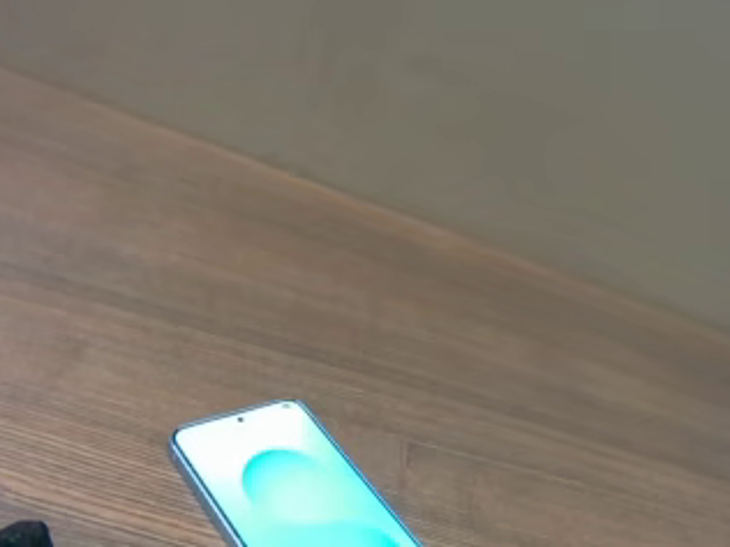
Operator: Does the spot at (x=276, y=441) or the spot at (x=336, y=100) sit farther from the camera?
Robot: The spot at (x=336, y=100).
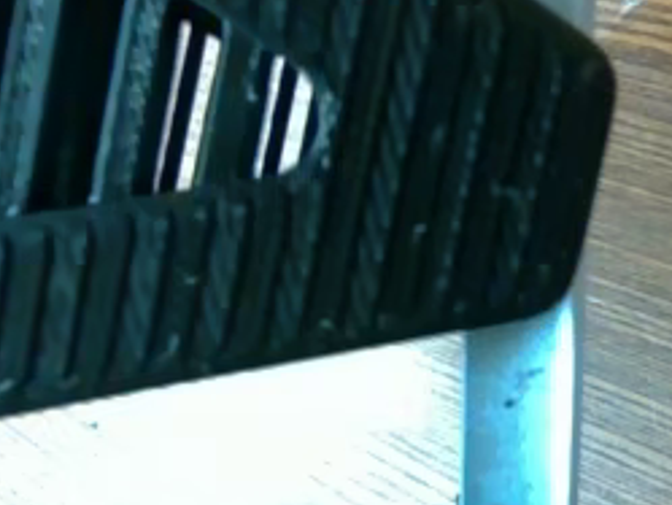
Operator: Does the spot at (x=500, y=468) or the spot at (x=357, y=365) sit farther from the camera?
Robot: The spot at (x=357, y=365).
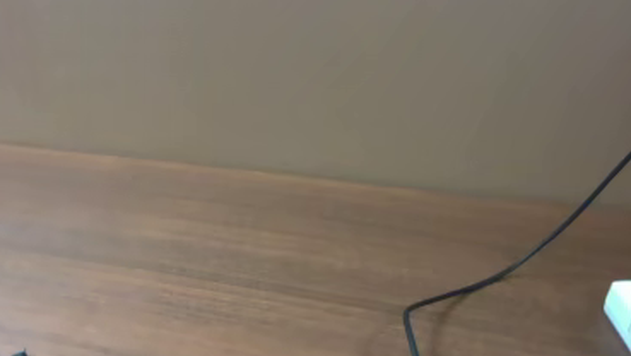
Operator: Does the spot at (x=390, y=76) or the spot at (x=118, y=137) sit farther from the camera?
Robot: The spot at (x=118, y=137).
